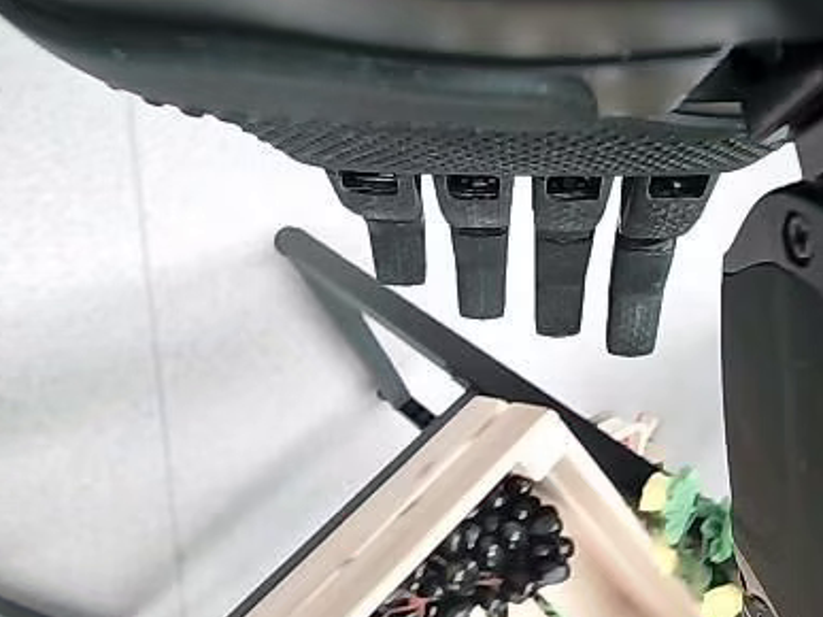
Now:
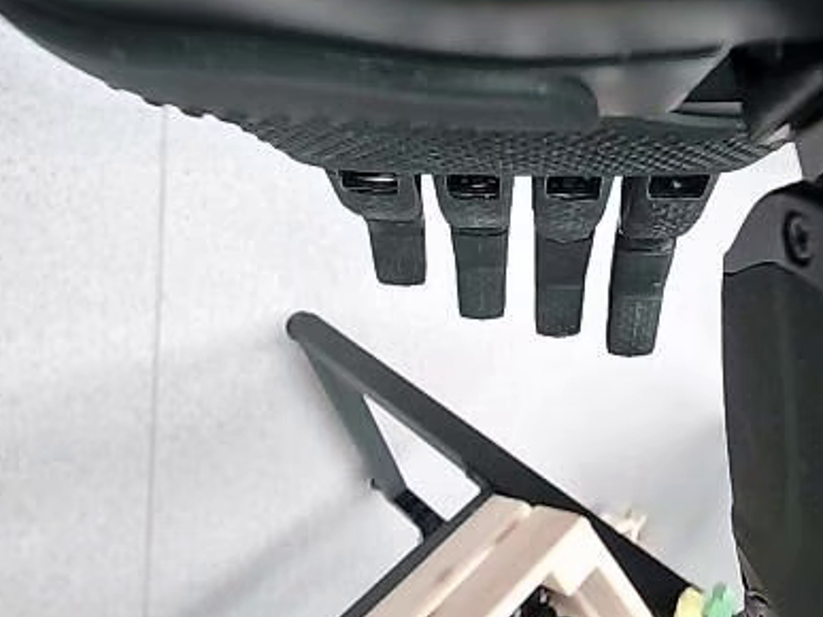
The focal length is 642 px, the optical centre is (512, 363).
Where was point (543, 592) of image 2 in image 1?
[522, 481]
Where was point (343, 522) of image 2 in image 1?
[354, 431]
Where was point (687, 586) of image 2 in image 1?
[656, 470]
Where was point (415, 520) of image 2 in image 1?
[421, 426]
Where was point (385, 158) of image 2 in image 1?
on the gripper
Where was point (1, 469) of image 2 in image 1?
[14, 389]
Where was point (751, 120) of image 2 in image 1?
on the gripper
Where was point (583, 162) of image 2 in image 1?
on the gripper
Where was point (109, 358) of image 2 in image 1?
[102, 279]
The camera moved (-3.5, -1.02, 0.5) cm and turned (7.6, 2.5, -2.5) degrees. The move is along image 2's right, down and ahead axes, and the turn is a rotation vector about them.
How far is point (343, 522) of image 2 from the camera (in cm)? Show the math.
Match in image 1: (354, 431)
Lens distortion: small
With the camera's turn undone = (354, 431) rotated by (-7.6, -2.5, 2.5) degrees = (315, 512)
Disparity in x = 315 - 343 = -28 px
Pixels from centre = 315 - 512 = -197 px
Depth = (focal length · move right - pixels from centre · move ahead) / disparity = (642 · (-3.5) - (-197) · 0.5) / (-28) = (-2247 - (-98.5)) / (-28) = -2148.5 / (-28) = 76.7 cm
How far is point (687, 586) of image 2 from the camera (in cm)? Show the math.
Match in image 1: (656, 470)
Lens distortion: small
With the camera's turn undone = (656, 470) rotated by (-7.6, -2.5, 2.5) degrees = (624, 564)
Disparity in x = 624 - 687 = -63 px
Pixels from centre = 624 - 512 = 112 px
Depth = (focal length · move right - pixels from centre · move ahead) / disparity = (642 · (-3.5) - 112 · 0.5) / (-63) = (-2247 - 56) / (-63) = -2303 / (-63) = 36.6 cm
